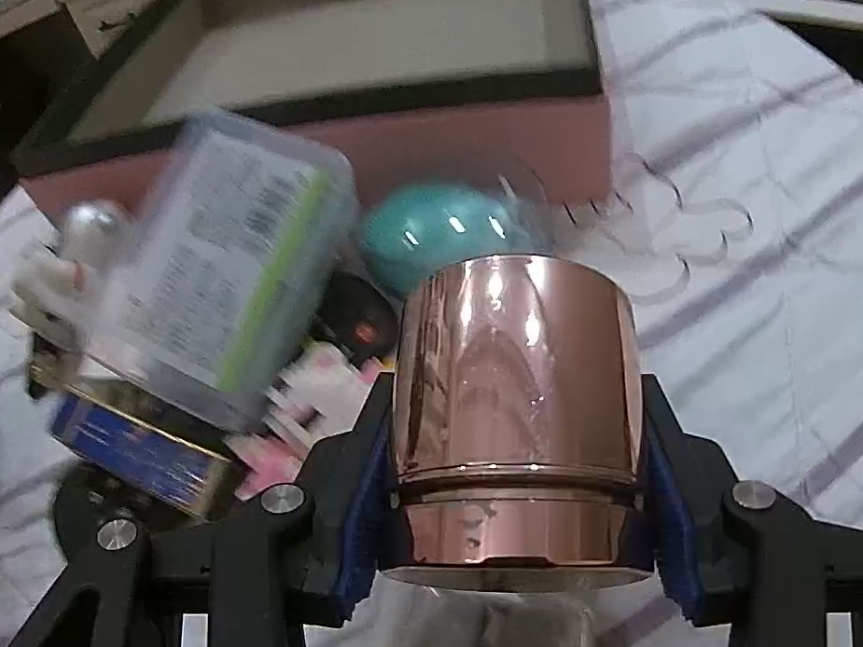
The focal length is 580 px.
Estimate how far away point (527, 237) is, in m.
0.19
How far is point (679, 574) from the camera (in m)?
0.07
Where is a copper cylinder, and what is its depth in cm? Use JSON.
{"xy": [521, 383], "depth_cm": 9.0}
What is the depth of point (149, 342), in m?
0.14
